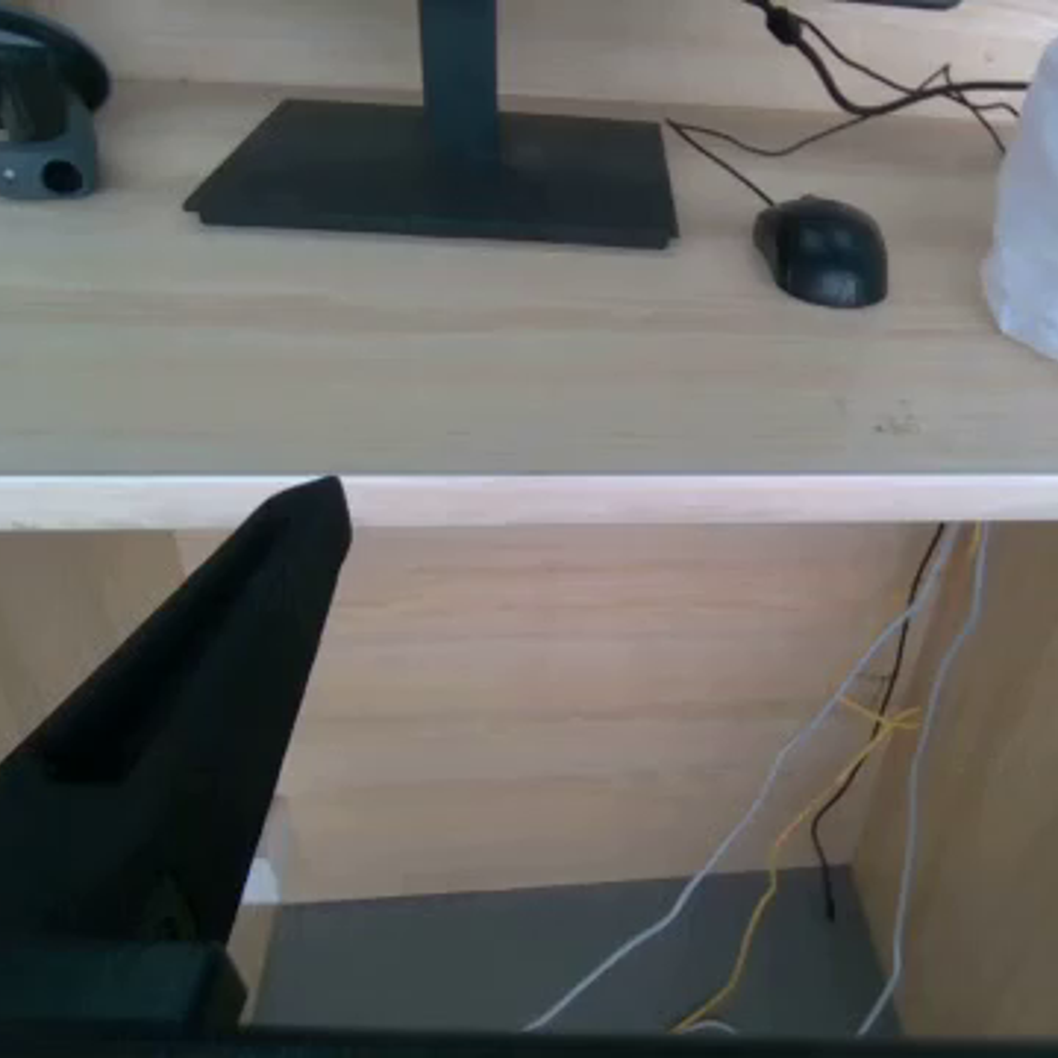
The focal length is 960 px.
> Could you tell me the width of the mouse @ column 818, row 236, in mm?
57 mm
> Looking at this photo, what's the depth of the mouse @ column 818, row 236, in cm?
43.7 cm
